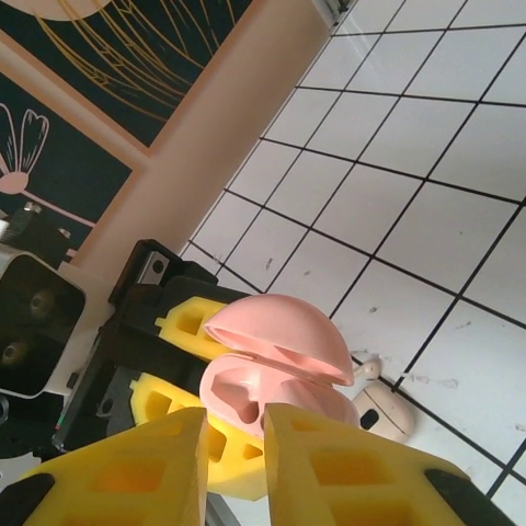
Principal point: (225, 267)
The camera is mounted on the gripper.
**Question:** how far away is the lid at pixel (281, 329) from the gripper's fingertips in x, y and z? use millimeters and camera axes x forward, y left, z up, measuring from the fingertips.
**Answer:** 24, -13, 18

